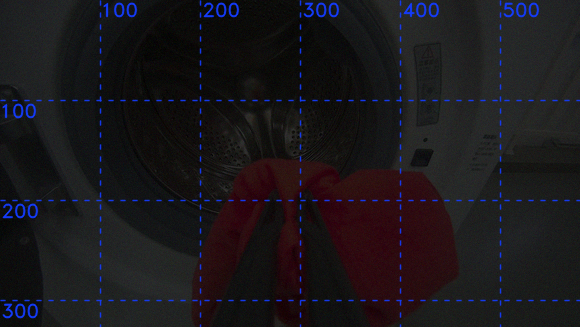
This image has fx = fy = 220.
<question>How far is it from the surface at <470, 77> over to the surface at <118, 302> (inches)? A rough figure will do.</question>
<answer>20</answer>
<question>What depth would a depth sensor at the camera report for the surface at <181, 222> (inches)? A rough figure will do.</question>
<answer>12</answer>
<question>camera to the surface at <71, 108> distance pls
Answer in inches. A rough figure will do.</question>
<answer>7</answer>
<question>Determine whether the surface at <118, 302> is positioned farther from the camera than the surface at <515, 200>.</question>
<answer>No.</answer>
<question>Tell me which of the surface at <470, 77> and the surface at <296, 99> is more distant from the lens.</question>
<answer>surface at <296, 99></answer>
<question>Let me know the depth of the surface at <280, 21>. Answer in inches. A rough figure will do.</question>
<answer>18</answer>
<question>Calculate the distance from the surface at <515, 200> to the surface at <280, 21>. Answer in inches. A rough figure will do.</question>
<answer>55</answer>
